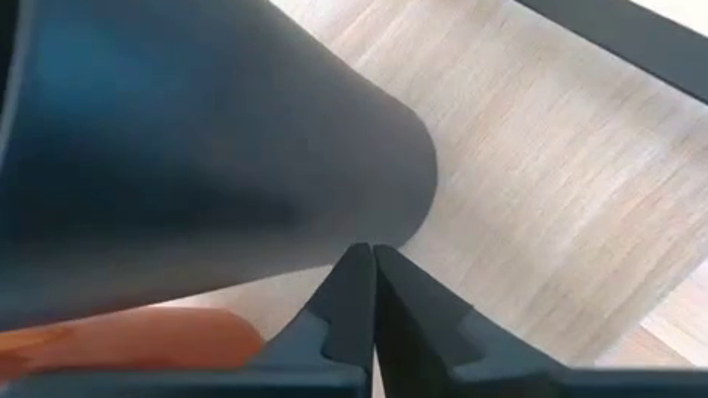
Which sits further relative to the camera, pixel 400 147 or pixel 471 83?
pixel 471 83

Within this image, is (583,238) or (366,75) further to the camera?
(366,75)

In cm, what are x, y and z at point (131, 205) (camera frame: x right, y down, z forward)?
(-3.1, 0.1, 6.6)

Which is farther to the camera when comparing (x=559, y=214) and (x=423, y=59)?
(x=423, y=59)

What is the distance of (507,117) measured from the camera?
0.150m

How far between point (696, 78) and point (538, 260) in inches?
2.35

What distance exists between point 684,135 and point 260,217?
4.25 inches

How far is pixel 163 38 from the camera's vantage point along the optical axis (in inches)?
2.53

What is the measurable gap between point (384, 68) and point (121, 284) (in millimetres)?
126

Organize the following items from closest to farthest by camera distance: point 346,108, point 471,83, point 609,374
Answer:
point 609,374 < point 346,108 < point 471,83

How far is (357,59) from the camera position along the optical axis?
18.3 cm

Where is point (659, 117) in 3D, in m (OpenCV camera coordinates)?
(0.079, -0.021, 0.128)

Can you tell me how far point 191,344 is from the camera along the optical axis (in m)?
0.169

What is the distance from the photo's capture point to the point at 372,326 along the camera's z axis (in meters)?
0.068

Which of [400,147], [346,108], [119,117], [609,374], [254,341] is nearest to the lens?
[609,374]

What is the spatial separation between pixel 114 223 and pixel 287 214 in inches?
1.46

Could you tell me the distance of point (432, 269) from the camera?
159 mm

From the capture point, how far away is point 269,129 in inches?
3.33

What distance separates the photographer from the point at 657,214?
128 millimetres

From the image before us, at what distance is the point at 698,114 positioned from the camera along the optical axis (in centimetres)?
12.4

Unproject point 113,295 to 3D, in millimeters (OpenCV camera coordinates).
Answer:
(-39, 16, 78)

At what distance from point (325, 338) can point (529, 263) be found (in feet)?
0.319

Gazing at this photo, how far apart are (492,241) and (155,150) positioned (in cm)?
11.1
